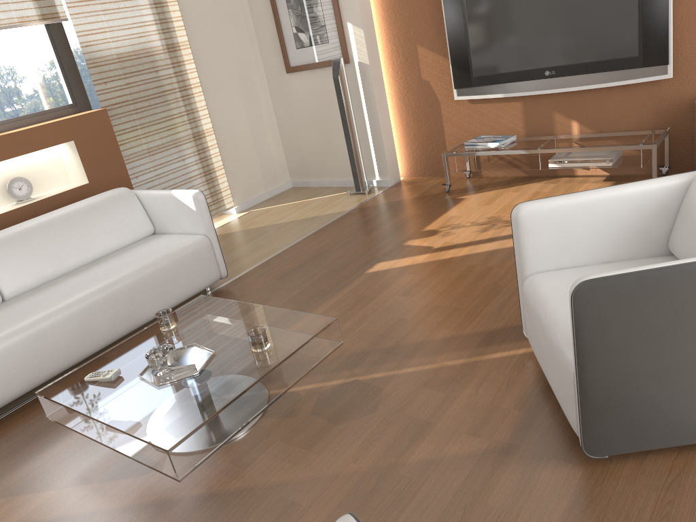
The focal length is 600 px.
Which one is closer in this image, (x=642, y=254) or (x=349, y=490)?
(x=349, y=490)

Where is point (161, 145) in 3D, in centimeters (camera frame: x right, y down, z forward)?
(-153, -94, 494)

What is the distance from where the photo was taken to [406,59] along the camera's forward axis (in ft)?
16.8

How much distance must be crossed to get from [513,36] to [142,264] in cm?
308

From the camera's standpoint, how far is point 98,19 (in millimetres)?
4445

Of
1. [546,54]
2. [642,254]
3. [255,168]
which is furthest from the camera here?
[255,168]

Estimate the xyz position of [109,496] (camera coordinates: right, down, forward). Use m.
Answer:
(-0.88, 0.87, 2.23)

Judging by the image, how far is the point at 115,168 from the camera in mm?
4551

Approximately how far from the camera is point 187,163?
5.16m

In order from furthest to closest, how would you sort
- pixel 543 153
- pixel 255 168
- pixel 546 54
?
pixel 255 168 > pixel 543 153 > pixel 546 54

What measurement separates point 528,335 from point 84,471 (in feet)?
6.08

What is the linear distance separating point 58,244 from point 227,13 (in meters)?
2.83

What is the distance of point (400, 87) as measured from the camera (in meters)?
5.28

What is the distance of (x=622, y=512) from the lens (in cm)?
171

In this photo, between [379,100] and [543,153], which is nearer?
[543,153]

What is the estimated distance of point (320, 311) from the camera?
10.9 ft

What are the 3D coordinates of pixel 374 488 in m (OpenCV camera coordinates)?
(0.09, 0.75, 2.00)

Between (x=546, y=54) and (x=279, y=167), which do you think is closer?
(x=546, y=54)

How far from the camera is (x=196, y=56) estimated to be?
517 centimetres

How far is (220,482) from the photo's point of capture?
2175mm

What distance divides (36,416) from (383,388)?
1.69 m

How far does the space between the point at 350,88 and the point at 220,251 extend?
2197 mm

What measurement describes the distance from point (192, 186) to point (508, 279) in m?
3.05
